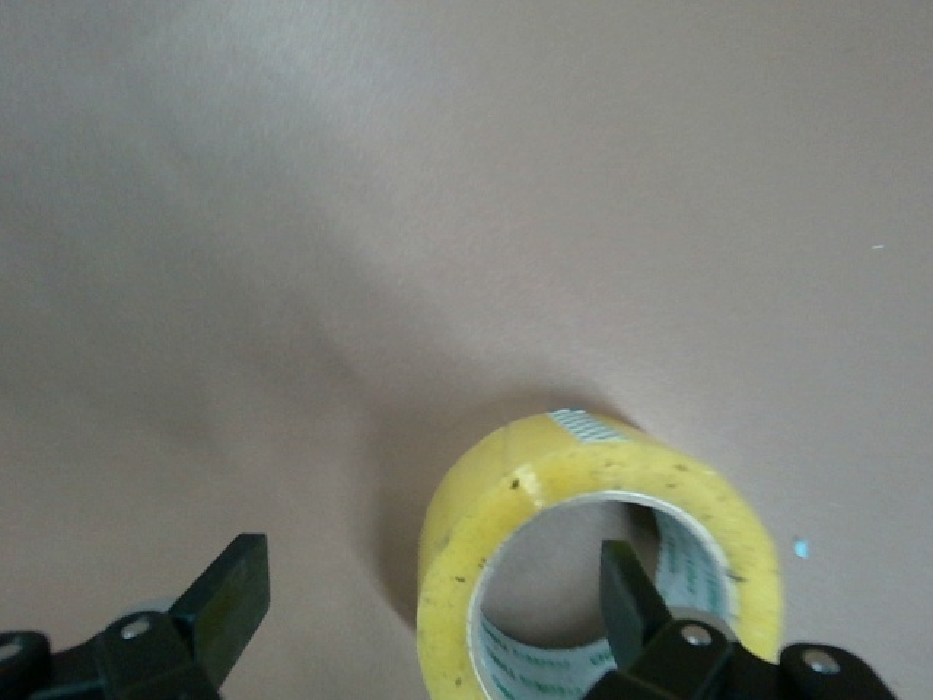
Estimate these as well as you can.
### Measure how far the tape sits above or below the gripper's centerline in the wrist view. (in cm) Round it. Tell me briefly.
The tape is 3cm up.

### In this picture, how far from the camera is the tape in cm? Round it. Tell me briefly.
About 15cm from the camera.

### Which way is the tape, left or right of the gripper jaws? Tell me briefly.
The answer is right.

